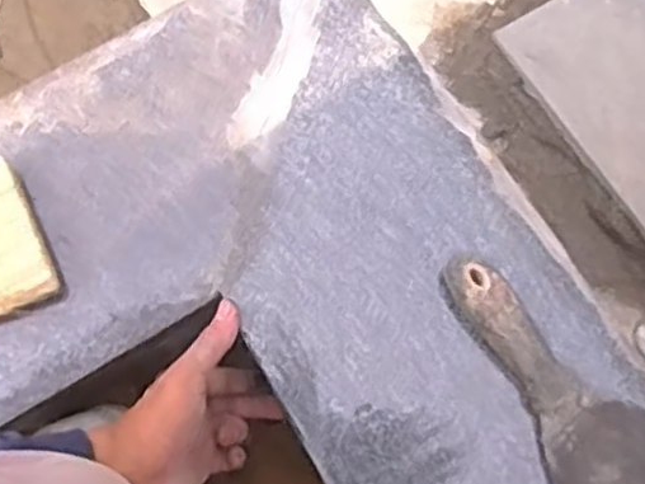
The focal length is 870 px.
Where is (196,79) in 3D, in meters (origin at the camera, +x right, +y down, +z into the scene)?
(-0.093, -0.119, 0.628)

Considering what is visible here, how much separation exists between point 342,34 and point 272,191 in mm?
133

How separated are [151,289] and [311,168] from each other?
13.9cm

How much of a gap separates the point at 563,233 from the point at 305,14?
45.43 inches

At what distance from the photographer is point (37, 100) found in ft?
2.043

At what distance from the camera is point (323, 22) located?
644 millimetres

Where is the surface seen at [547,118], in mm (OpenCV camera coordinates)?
(423, -234, 1668)

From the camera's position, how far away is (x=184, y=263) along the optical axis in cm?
58.9

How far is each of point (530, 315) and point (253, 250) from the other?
0.616 feet

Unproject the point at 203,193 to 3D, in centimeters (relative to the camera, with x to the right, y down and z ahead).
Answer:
(-8.4, -3.4, 60.5)

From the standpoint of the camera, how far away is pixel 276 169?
2.002 ft

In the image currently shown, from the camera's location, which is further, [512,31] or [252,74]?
[512,31]

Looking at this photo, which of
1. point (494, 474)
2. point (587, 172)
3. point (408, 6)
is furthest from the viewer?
point (408, 6)

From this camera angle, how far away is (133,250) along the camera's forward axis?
593 millimetres

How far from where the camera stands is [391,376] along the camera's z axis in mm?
574

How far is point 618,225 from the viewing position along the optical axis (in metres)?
1.634

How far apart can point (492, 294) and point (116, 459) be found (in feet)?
0.831

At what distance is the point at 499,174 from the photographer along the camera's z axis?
612mm

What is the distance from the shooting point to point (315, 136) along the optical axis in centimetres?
61.8

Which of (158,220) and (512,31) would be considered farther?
(512,31)

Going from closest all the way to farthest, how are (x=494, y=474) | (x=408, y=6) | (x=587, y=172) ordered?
(x=494, y=474) → (x=587, y=172) → (x=408, y=6)

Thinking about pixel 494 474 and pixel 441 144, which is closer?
pixel 494 474

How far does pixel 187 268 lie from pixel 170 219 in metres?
0.038
